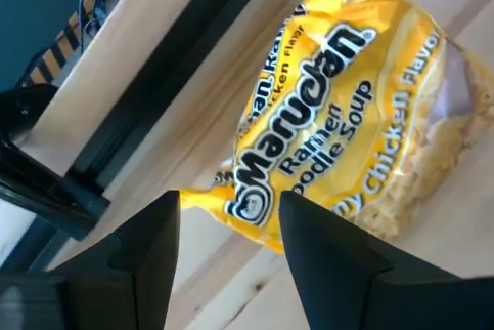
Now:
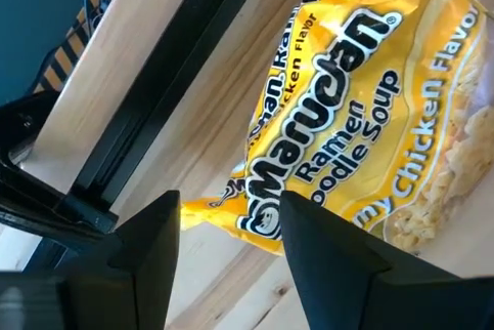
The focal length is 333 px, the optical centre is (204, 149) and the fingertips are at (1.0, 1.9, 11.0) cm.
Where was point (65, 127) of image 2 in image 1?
[65, 116]
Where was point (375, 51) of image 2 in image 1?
[353, 62]
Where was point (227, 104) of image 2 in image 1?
[218, 105]
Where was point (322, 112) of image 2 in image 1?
[305, 111]
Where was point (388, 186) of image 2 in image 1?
[359, 183]
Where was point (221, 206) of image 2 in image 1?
[210, 192]
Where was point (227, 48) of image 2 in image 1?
[221, 54]
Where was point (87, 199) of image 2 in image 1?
[82, 183]
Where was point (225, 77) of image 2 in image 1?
[217, 81]
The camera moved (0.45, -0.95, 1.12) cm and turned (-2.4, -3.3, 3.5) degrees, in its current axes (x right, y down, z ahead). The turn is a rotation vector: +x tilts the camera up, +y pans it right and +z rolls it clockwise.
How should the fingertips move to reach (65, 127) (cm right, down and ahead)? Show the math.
Match in image 1: (65, 116)
Lens distortion: small
With the camera's turn undone = (65, 116) rotated by (2.4, 3.3, -3.5) degrees = (84, 111)
Parallax in x = 84 - 65 = 19 px
Pixels from centre = 84 - 204 = -120 px
Depth = (focal length * move right - pixels from centre * move ahead) / parallax = (333 * 0.45 - (-120) * 1.12) / 19 = (149.85 - (-134.4)) / 19 = 284.25 / 19 = 15.0 cm
Right of the camera = (x - centre x) * depth / focal length = (65 - 204) * 15.0 / 333 = -6.3 cm
Down from the camera = (y - centre y) * depth / focal length = (127 - 149) * 15.0 / 333 = -1.0 cm
Offset = (right, down, depth) - fingertips = (-6.3, -1.0, 15.0) - (1.0, 1.9, 11.0) = (-7.3, -2.9, 4.0) cm
If I closed now, would that point be between the fingertips? no
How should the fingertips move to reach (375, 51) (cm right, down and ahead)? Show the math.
Match in image 1: (353, 62)
Lens distortion: small
With the camera's turn undone = (353, 62) rotated by (2.4, 3.3, -3.5) degrees = (372, 34)
Parallax in y = 34 - 51 = -17 px
Pixels from centre = 34 - 149 = -115 px
Depth = (focal length * move down - pixels from centre * move ahead) / parallax = (333 * (-0.95) - (-115) * 1.12) / (-17) = (-316.35 - (-128.8)) / (-17) = -187.55 / (-17) = 11.0 cm
Right of the camera = (x - centre x) * depth / focal length = (375 - 204) * 11.0 / 333 = 5.6 cm
Down from the camera = (y - centre y) * depth / focal length = (51 - 149) * 11.0 / 333 = -3.2 cm
Offset = (right, down, depth) - fingertips = (5.6, -3.2, 11.0) - (1.0, 1.9, 11.0) = (4.6, -5.1, 0.0) cm
If I closed now, would that point be between the fingertips? no
